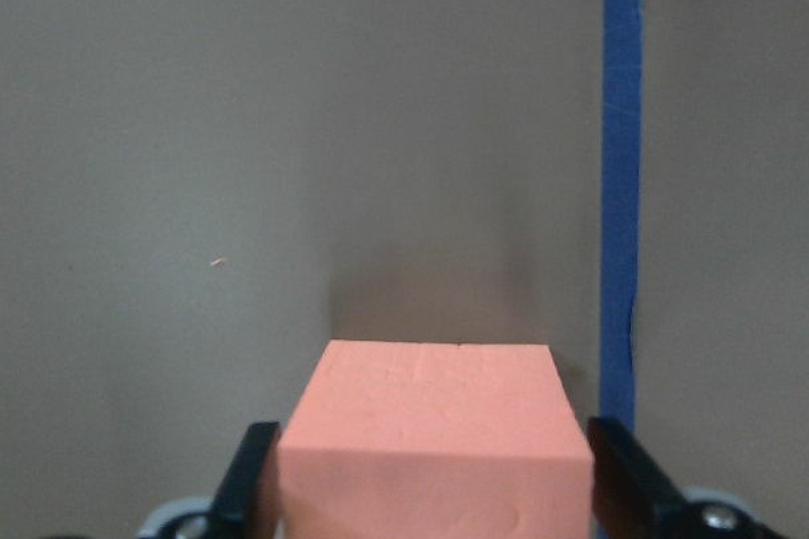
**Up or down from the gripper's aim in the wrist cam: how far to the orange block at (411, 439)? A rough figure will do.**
2cm up

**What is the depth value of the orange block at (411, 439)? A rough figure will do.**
12cm

